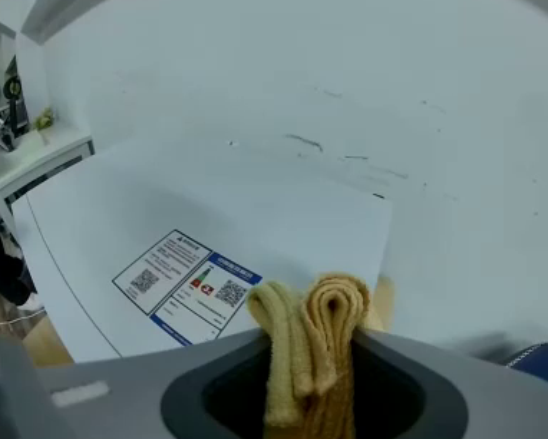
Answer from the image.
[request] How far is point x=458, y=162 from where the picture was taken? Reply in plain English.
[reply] In this image, the depth of point x=458, y=162 is roughly 10.5 inches.
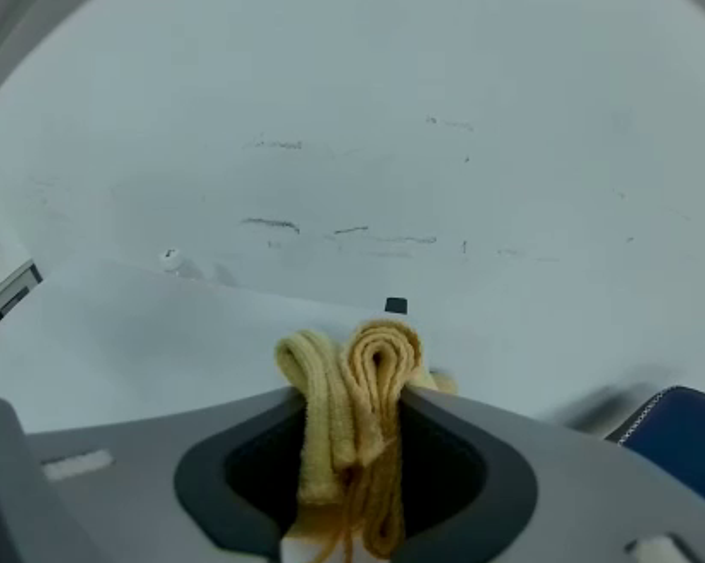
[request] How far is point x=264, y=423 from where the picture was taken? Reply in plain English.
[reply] In this image, the depth of point x=264, y=423 is roughly 2.8 inches.
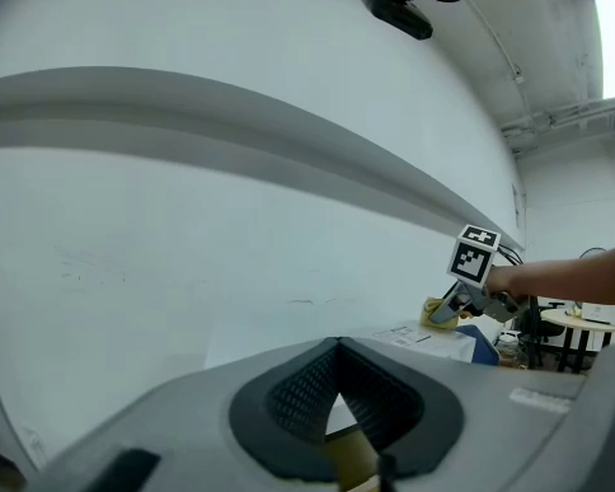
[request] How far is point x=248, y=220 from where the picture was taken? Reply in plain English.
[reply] In this image, the depth of point x=248, y=220 is roughly 21.3 inches.
